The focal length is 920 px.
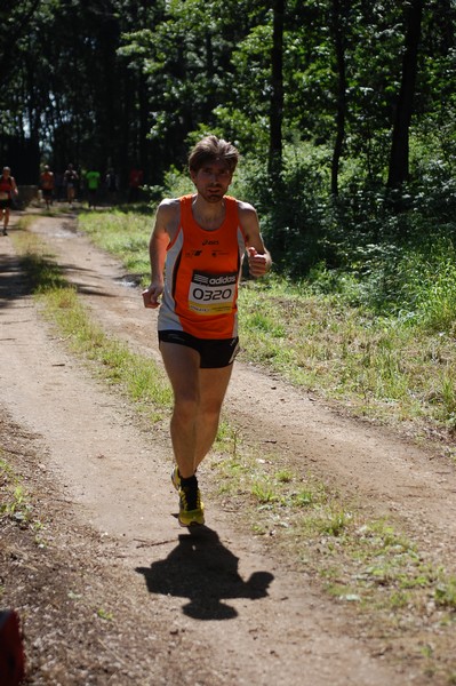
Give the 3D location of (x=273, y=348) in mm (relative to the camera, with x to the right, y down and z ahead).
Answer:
(513, 58, 10273)

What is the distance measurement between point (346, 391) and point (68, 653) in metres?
5.20

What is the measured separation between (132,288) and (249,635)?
42.8 feet

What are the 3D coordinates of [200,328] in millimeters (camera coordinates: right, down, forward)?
(-149, -77, 4961)

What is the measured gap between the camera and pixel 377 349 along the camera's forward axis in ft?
31.9

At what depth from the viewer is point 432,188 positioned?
14812 mm

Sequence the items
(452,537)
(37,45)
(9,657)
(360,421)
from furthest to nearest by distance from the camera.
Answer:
1. (37,45)
2. (360,421)
3. (452,537)
4. (9,657)

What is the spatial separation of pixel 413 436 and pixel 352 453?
27.4 inches

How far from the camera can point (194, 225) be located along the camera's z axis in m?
4.88

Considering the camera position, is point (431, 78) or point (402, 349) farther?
point (431, 78)

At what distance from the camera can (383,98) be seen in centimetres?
1922

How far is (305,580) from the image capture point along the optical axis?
4406mm

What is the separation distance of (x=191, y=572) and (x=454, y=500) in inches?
72.5

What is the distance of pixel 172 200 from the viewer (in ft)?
16.3

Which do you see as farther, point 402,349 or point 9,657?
point 402,349

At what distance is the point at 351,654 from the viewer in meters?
3.62

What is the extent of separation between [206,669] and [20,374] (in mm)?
6123

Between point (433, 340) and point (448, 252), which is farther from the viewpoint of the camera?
point (448, 252)

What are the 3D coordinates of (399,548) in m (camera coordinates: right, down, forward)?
(0.86, 1.03, 4.60)

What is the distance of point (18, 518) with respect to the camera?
5.12 meters

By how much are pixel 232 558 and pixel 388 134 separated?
15.9m

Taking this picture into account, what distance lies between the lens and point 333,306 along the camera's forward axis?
12.6 metres

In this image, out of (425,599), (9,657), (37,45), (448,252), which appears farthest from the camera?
(37,45)
